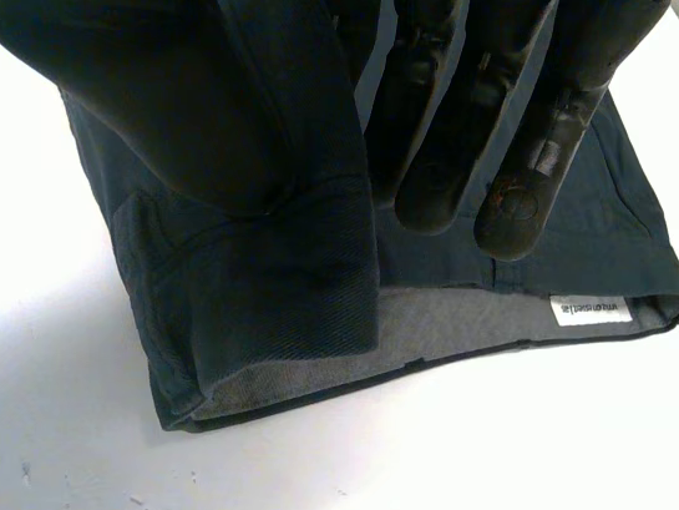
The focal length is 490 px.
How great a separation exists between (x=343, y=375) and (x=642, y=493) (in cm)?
18.1

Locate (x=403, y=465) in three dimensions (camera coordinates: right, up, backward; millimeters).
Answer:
(25, -81, -190)

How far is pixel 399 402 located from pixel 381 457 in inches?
0.89

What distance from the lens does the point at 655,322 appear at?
29.4 centimetres

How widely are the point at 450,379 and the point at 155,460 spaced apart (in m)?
0.123

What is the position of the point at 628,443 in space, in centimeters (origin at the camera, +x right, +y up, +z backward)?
(15.4, -10.0, -25.6)

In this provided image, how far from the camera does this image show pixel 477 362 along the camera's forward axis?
0.746 ft

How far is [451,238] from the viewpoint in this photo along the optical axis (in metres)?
0.239

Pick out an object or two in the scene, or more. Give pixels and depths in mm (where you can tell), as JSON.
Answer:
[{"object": "white label", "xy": [589, 312], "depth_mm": 271}, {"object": "waistband", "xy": [272, 312]}]

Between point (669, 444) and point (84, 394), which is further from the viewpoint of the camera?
point (669, 444)

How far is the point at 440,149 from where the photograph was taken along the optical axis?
0.122 metres

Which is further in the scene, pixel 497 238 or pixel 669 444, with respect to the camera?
pixel 669 444

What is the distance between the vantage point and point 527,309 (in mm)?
249

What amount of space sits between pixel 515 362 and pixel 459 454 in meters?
0.059

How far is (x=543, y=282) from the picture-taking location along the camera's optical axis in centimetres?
25.6

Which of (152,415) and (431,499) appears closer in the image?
(152,415)

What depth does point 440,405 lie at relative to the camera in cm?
20.8

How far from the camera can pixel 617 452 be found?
0.818ft
